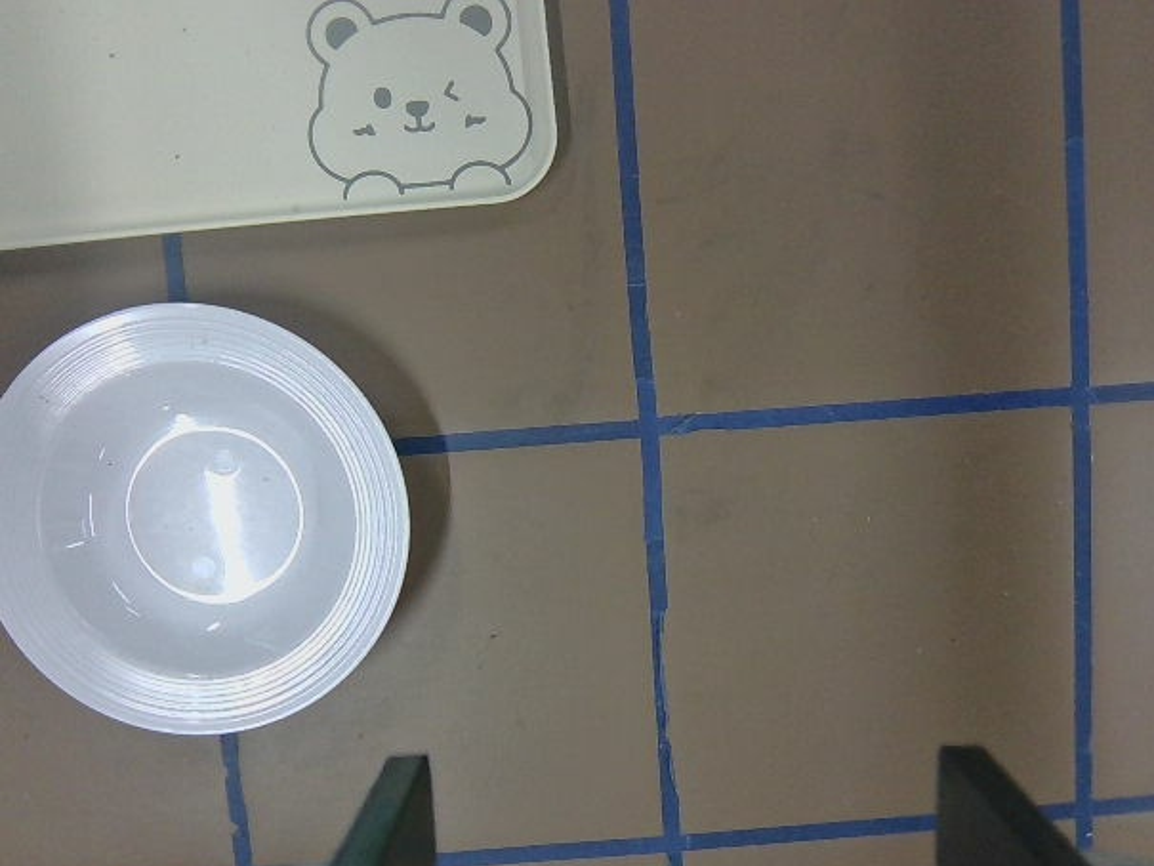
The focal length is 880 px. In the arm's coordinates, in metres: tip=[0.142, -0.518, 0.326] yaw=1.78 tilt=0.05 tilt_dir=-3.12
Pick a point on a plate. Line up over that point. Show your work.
Plate: pixel (205, 536)
Going straight down, the gripper lands at: (633, 535)
Offset right in the picture: about -0.233 m
Offset up in the picture: about 0.005 m
Picture right, in the arm's axes = (cos(yaw), sin(yaw)) = (cos(1.78), sin(1.78)) = (-0.208, 0.978)
Picture up, in the arm's axes = (-sin(yaw), cos(yaw)) = (-0.978, -0.208)
Move = offset right * picture right + offset up * picture up = -0.233 * (-0.208, 0.978) + 0.005 * (-0.978, -0.208) = (0.044, -0.229) m
New position = tip + move = (0.142, -0.518) + (0.044, -0.229) = (0.186, -0.747) m
Distance to move = sqrt(0.044^2 + (-0.229)^2) = 0.233 m
Lined up to begin with (within 0.02 m)? 0.233 >= 0.02, so no
